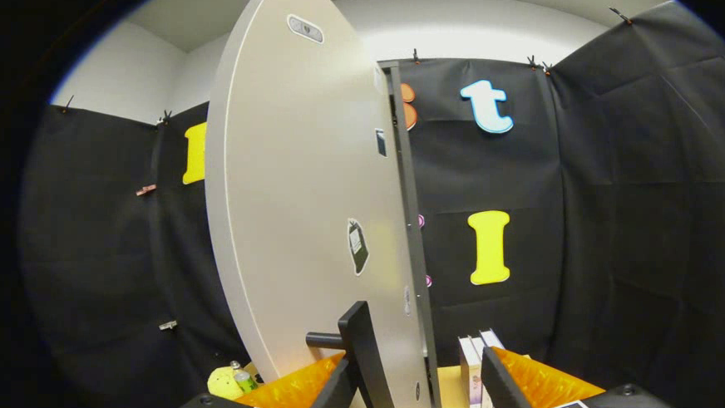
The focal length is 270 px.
Q1. I need the actual distance from the small bottle at (245, 380) to pixel (536, 172), not the on-screen one.
A1. Just about 1194 mm.

Q2. What distance is pixel (521, 229) from the camera at?
A2. Its depth is about 779 mm.

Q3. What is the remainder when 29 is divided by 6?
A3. The remainder is 5.

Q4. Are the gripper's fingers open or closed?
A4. The gripper is open, with its two fingers spread apart.

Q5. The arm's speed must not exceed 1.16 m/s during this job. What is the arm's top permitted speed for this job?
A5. The top permitted speed is 1.16 m/s.

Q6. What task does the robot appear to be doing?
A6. It seems to be reaching for the black handle on a large pale door-like panel.

Q7. How much distance separates the camera from the small bottle at (245, 380)?
A7. Roughly 577 mm.

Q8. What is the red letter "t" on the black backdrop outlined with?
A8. The "t" is blue, with a white outline.

Q9. How far does pixel (235, 117) lie from the point of view of this shot?
A9. Somewhere near 117 mm.

